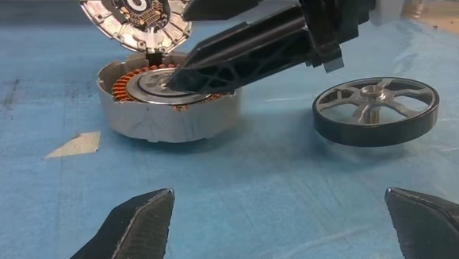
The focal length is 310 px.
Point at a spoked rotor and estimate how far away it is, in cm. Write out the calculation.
Location: (376, 127)
Opposite edges: (312, 112), (437, 112)
Size in pixels = 437 - 312 = 125 px
True size: about 7.8 cm
Distance = focal length * true size / size in pixels = 310 * 7.8 / 125 = 19.3 cm
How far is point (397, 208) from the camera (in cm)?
9.5
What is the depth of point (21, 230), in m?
0.139
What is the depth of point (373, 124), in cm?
19.2
